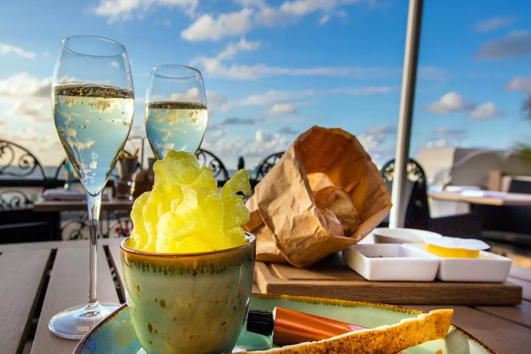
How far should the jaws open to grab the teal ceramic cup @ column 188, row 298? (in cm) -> 6.5 cm.
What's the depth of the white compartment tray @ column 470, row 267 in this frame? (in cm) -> 42.4 cm.
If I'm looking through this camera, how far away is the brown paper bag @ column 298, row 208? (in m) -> 0.456 m.
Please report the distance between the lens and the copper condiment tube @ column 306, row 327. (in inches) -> 10.9 in.
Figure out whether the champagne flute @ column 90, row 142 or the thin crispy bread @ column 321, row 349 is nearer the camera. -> The thin crispy bread.
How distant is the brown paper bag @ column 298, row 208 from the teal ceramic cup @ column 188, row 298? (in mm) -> 238 mm.
